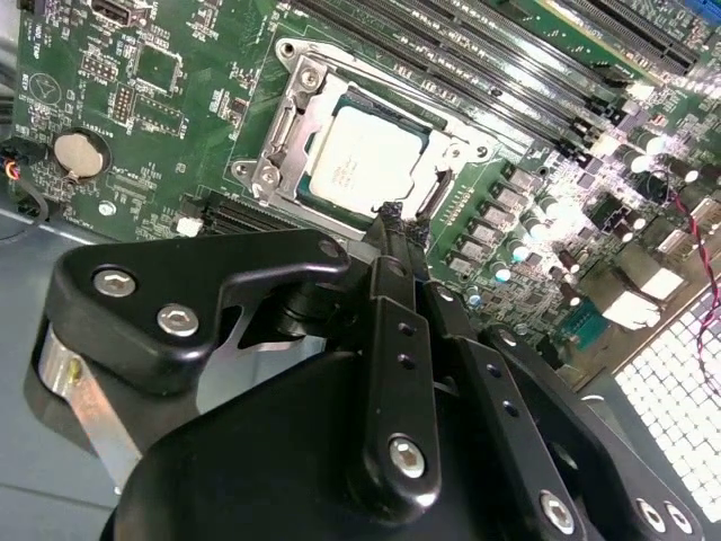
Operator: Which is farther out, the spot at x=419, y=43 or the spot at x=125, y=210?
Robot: the spot at x=125, y=210
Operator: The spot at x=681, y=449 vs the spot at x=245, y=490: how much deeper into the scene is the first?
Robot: 13 cm
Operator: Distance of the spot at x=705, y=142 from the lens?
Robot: 20 cm
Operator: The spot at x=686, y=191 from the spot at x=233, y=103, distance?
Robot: 21 cm
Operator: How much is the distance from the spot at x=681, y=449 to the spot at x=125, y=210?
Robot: 27 cm
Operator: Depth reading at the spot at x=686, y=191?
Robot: 21 cm
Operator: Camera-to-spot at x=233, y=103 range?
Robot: 19 cm
